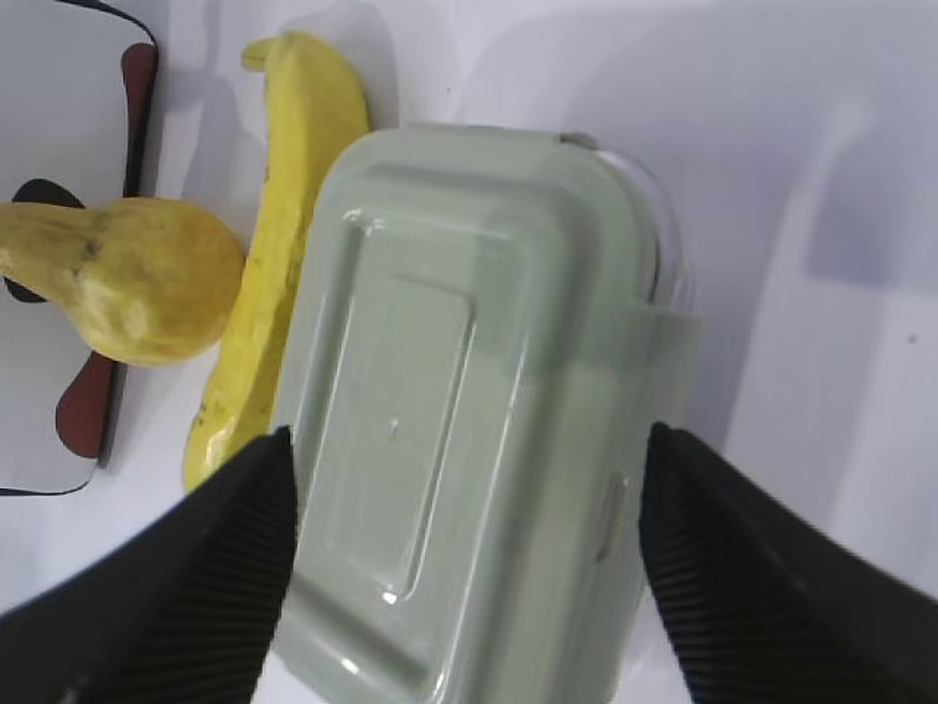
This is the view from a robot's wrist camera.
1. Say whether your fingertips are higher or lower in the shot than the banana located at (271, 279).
Lower
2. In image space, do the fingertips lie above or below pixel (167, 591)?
Above
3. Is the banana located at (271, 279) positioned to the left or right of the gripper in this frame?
Left
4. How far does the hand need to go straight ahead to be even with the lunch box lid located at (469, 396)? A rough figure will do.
About 38 mm
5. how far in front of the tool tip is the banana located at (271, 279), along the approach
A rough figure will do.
About 132 mm
